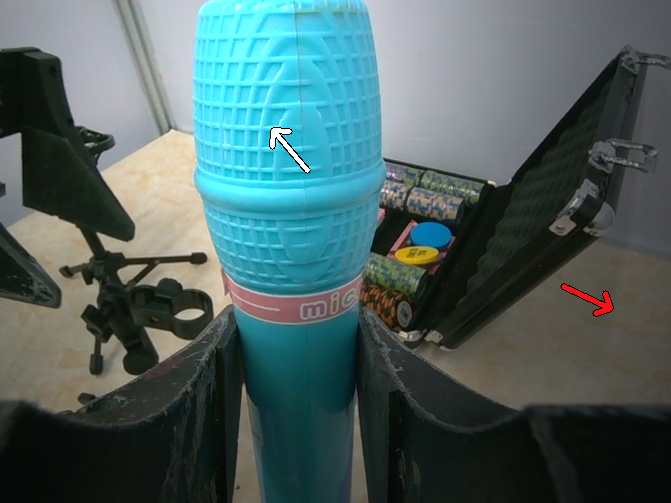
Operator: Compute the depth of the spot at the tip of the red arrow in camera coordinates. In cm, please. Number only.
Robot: 50.2
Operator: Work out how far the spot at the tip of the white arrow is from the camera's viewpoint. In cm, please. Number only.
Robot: 8.7
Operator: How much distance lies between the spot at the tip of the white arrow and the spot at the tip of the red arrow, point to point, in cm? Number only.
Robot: 52.5
